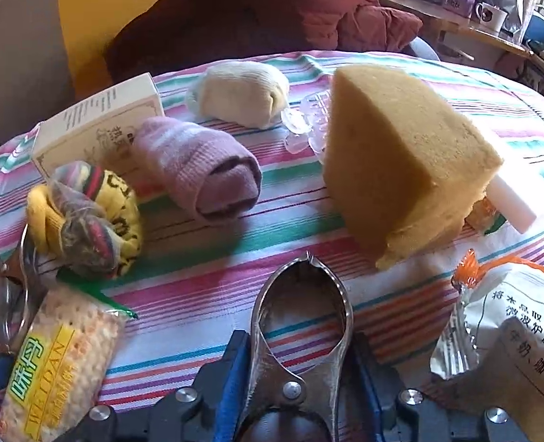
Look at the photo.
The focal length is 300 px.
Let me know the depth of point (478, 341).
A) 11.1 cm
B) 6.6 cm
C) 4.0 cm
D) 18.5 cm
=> B)
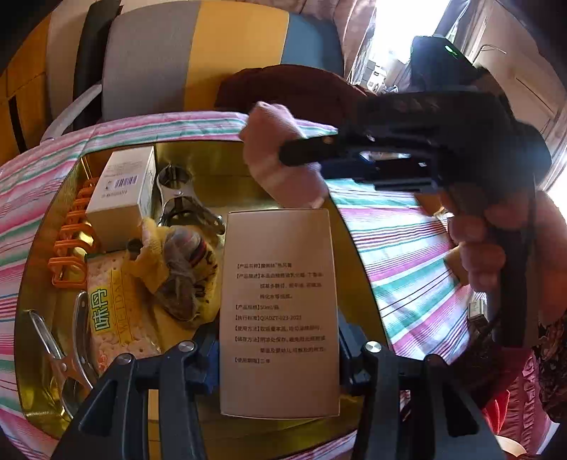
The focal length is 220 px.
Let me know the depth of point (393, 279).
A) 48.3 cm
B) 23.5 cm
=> B)
